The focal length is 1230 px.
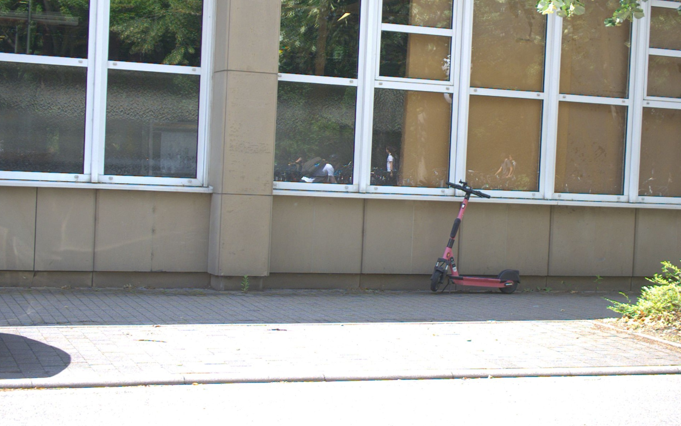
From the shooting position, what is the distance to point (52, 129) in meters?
12.4

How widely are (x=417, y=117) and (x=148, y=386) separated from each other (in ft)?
21.0

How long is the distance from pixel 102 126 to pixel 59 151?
0.57 meters

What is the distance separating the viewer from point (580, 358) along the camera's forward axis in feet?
33.2

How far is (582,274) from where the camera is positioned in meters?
14.4

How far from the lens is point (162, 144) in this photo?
13797 mm

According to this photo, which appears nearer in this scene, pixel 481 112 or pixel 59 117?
pixel 59 117

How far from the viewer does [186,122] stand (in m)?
14.5

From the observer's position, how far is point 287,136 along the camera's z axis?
13085mm

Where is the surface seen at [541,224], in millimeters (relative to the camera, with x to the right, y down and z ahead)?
(2314, 134, 14131)

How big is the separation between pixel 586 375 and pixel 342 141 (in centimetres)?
576

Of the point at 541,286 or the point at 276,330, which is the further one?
the point at 541,286

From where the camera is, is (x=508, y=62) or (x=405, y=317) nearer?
(x=405, y=317)

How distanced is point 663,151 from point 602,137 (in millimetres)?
948

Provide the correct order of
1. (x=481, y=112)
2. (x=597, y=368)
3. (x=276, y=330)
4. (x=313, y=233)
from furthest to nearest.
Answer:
(x=481, y=112)
(x=313, y=233)
(x=276, y=330)
(x=597, y=368)

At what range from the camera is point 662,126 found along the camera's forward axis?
15017 mm

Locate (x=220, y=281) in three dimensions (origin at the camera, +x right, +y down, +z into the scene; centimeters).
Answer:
(-124, 71, 1276)

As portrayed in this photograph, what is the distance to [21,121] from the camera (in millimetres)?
13051

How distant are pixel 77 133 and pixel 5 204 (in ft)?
3.38

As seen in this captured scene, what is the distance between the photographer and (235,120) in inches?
487

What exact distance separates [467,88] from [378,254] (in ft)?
7.07

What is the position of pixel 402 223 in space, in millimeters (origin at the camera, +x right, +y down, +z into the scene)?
(681, 115, 13501)

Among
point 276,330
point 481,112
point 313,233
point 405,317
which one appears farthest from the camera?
point 481,112
